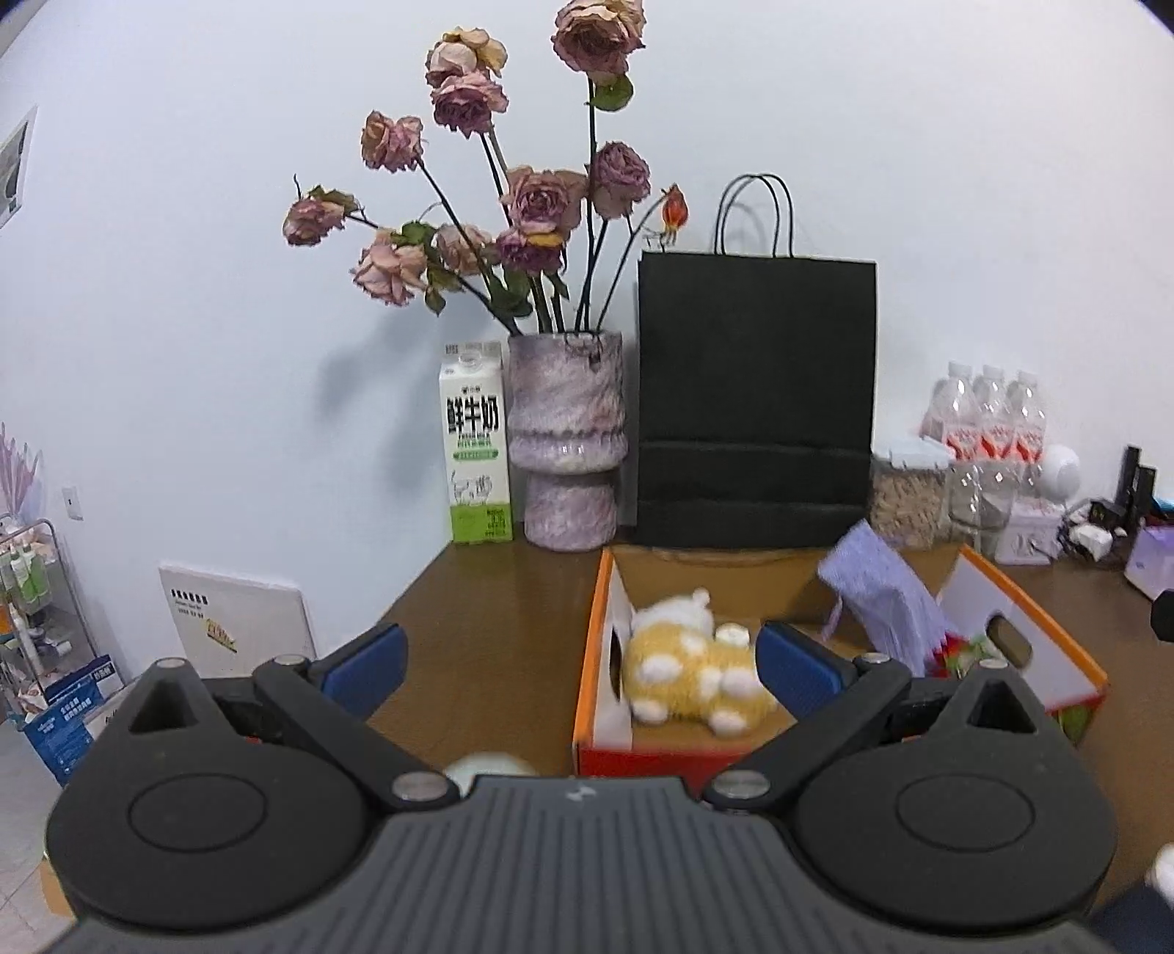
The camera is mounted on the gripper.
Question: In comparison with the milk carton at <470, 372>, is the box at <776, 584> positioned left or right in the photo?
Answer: Right

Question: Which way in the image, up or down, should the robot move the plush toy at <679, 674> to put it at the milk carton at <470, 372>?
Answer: Up

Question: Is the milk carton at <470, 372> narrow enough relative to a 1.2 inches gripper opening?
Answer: Nope

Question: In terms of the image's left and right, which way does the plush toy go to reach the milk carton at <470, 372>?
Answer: Left

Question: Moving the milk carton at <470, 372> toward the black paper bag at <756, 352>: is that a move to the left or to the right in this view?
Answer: Right

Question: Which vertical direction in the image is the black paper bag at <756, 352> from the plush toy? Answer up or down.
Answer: Up

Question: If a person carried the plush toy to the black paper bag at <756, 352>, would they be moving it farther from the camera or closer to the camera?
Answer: Farther

